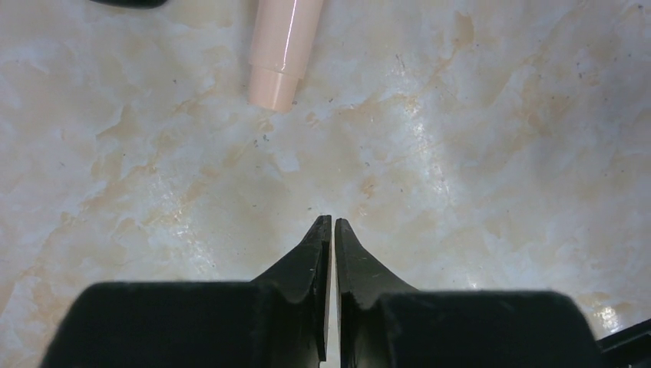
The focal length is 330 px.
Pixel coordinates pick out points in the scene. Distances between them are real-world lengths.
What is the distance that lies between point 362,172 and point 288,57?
87 millimetres

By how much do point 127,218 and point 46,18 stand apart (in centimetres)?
11.9

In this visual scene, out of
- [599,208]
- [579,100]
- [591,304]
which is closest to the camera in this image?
[579,100]

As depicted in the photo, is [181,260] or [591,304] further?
[591,304]

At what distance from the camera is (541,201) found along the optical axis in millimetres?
239

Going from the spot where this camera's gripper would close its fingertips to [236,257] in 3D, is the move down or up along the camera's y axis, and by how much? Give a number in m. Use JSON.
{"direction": "down", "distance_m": 0.031}

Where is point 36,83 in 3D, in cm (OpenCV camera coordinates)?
(-16.7, -5.7, 18.6)

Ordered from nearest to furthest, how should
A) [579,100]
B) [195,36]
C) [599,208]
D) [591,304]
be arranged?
[195,36], [579,100], [599,208], [591,304]

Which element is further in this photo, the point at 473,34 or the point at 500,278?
the point at 500,278

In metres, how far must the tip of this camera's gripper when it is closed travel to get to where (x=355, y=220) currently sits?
0.080

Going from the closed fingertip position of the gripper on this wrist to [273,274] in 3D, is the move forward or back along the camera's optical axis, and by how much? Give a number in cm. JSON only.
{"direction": "back", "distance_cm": 6.4}

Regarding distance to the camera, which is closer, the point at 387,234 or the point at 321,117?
the point at 321,117

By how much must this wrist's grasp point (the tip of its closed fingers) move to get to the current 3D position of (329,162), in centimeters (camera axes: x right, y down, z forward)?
(-0.1, -3.3, 6.6)

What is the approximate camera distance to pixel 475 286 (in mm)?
250

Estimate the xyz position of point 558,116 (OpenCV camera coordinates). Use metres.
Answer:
(0.155, -0.046, 0.223)

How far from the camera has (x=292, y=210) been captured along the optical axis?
221mm

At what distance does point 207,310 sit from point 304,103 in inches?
7.18

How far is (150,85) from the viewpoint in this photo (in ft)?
0.630

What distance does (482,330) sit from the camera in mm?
32

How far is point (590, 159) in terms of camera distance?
0.234m

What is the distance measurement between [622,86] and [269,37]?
236mm

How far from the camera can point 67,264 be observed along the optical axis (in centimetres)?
21.4

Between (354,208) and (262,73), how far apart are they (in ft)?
0.344

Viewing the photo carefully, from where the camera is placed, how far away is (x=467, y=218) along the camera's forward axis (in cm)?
23.6

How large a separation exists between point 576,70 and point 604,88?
0.026 metres

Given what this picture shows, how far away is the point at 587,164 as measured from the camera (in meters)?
0.235

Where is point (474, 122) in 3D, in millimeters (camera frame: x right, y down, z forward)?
(95, -41, 218)
